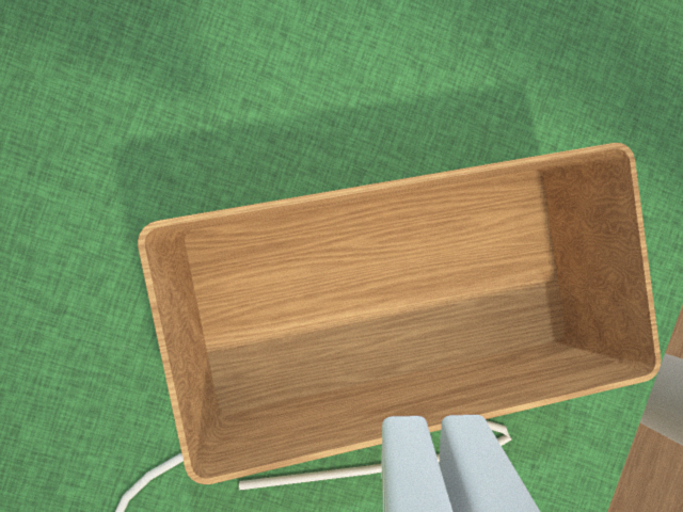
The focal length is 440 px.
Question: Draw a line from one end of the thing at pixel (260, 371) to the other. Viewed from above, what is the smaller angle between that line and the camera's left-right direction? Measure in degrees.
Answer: 10

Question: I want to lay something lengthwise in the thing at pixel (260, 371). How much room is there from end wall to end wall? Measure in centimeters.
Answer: 26.6

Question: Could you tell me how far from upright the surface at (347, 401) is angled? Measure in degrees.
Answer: 0

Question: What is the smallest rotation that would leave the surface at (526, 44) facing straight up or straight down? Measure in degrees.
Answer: 0

